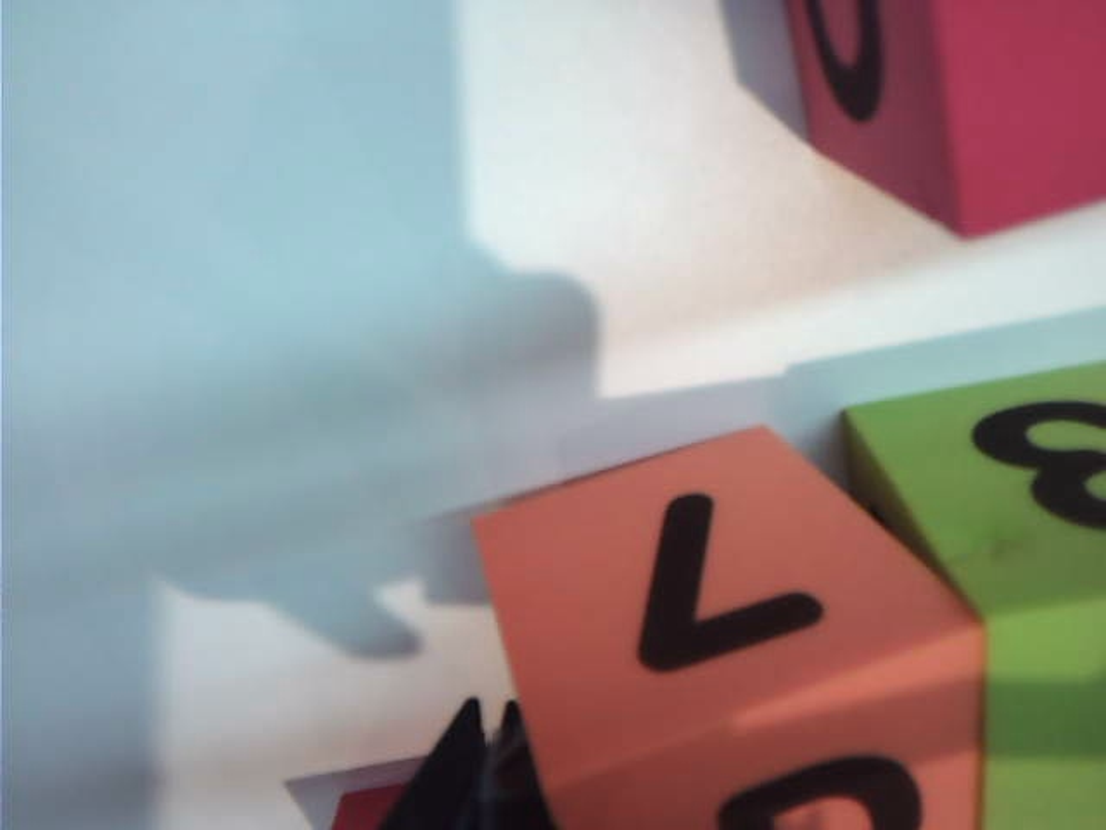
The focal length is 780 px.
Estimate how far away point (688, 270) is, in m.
0.12
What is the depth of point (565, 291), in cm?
12.0
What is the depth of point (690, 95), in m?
0.11
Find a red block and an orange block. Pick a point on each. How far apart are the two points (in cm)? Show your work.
Red block: pixel (965, 104), depth ≈ 6.0 cm
Orange block: pixel (738, 661), depth ≈ 8.4 cm
Offset across the image ≈ 5.2 cm
Depth offset = 8.4 - 6.0 = 2.4 cm
Distance = √(offset across the image² + depth offset²) = √(5.2² + 2.4²) = 5.7 cm
